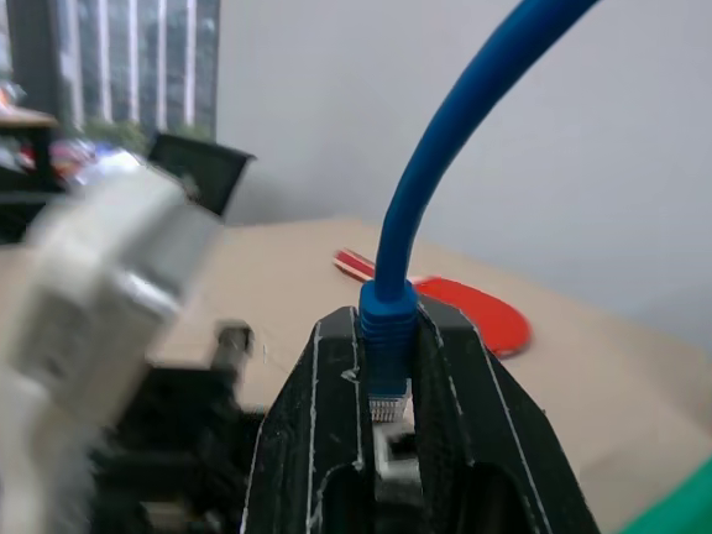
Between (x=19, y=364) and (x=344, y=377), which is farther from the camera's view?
(x=19, y=364)

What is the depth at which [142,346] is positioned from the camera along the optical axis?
10.2 cm

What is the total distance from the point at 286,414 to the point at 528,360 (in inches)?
16.12

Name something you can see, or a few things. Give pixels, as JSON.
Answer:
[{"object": "blue cable", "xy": [441, 167]}]

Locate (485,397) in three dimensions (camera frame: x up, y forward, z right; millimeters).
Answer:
(-18, 67, 18)

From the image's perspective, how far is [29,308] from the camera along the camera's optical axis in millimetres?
91

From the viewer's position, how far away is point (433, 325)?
80mm

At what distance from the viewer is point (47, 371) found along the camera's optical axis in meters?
0.096

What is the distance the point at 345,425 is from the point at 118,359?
6.2cm

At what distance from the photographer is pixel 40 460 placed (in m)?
0.101

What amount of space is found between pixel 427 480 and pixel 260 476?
26 millimetres

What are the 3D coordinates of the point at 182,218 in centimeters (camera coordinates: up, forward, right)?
(1.1, 11.2, -4.0)

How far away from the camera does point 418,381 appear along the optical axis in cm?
8.2

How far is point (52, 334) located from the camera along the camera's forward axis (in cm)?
9.3

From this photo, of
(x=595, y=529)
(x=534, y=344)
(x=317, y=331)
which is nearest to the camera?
(x=595, y=529)

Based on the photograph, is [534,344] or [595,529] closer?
[595,529]

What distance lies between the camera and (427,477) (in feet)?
0.237
